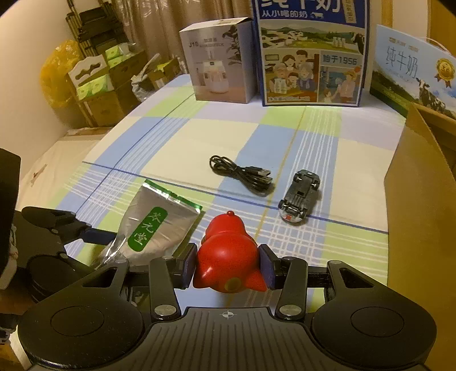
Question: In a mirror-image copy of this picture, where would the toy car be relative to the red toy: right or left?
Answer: Left

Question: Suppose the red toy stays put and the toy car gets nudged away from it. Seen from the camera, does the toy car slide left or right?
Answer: Right

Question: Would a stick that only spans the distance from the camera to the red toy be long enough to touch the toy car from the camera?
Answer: No

